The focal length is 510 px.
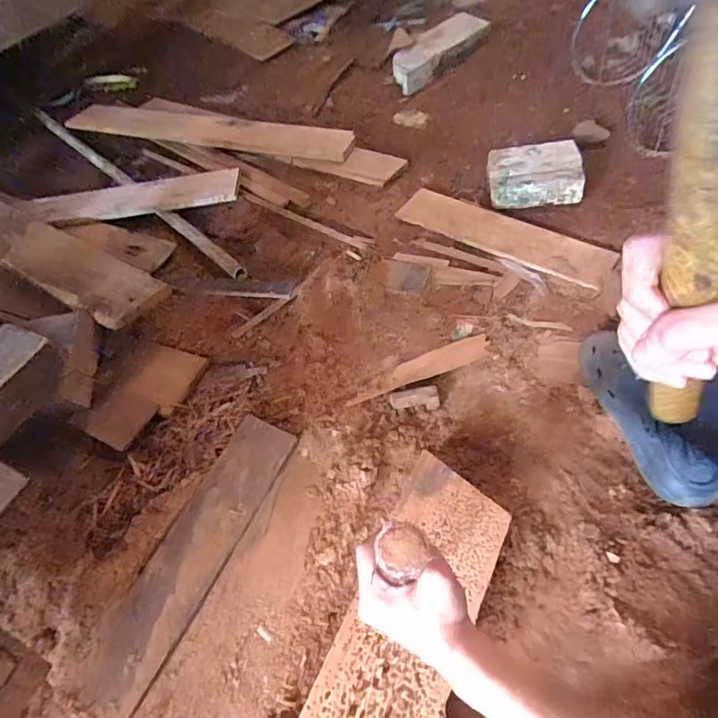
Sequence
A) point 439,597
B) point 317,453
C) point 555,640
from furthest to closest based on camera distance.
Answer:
point 317,453 > point 555,640 > point 439,597

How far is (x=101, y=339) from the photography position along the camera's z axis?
2.563 feet

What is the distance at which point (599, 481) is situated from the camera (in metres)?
0.67

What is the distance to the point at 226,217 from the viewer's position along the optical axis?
1060 mm

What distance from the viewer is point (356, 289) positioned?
921mm

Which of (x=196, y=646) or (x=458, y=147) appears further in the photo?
(x=458, y=147)

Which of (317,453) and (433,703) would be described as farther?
(317,453)

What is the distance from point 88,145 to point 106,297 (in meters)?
0.74

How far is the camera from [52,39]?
150.0 centimetres

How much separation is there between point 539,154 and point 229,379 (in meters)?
0.73

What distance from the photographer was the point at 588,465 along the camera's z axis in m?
0.68

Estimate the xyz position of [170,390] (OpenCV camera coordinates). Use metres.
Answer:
(-0.295, 0.049, 0.805)

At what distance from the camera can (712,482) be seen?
23.59 inches

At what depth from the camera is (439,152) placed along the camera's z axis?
4.115ft

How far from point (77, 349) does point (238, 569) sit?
0.40 metres

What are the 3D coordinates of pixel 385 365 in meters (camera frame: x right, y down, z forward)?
(0.043, 0.011, 0.808)

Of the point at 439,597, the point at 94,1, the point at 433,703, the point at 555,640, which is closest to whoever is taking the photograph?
the point at 439,597

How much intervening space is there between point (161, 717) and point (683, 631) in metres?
0.57

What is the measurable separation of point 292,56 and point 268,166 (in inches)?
22.58

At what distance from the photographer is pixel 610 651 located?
1.749 ft

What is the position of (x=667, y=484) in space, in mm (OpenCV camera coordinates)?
(397, 162, 642)

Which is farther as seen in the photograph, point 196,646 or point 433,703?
point 196,646

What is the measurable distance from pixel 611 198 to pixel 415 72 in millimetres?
676
